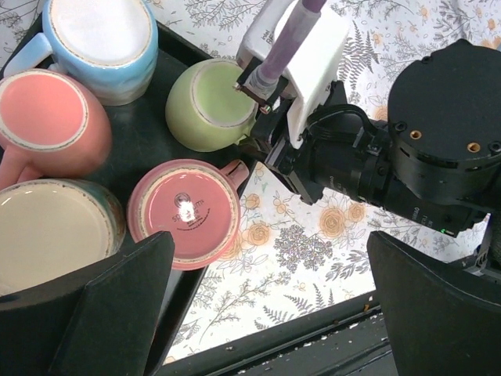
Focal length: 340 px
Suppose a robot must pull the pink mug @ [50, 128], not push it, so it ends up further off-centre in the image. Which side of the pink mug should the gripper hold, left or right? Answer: left
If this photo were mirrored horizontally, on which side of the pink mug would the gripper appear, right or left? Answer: left
